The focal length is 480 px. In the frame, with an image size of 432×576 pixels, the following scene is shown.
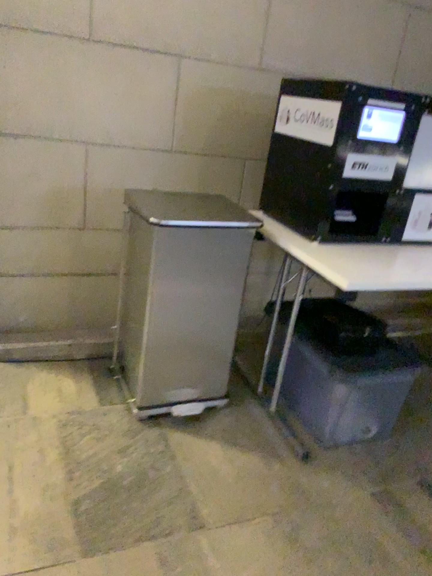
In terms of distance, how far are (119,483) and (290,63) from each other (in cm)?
191

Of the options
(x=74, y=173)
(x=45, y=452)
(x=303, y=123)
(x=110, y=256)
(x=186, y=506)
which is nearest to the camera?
(x=186, y=506)

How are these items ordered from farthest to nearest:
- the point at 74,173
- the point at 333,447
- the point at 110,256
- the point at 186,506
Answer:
the point at 110,256 > the point at 74,173 > the point at 333,447 > the point at 186,506

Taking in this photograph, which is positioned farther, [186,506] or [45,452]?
[45,452]

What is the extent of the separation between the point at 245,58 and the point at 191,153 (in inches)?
18.8

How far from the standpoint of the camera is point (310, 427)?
5.75 feet

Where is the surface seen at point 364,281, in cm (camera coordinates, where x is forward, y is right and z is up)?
(141, 44, 0)

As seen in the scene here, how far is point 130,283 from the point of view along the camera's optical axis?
1.97 m

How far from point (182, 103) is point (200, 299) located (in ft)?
3.23

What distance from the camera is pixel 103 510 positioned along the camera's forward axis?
1.36 meters

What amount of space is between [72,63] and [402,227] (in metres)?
1.43

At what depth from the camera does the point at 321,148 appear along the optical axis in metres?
1.57

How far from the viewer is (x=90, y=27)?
1864mm

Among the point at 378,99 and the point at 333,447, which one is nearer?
the point at 378,99

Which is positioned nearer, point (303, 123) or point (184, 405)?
point (303, 123)

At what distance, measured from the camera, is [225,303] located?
1688 mm

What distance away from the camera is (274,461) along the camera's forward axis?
5.45ft

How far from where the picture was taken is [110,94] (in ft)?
6.53

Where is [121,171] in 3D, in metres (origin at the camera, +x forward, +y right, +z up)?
(2.13, -0.42, 0.49)

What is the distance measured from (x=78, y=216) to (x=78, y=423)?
923 millimetres

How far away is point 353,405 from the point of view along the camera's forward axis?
1699 millimetres

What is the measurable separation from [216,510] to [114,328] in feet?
3.33

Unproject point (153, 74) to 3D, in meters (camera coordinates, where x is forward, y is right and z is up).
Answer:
(2.02, -0.26, 0.88)
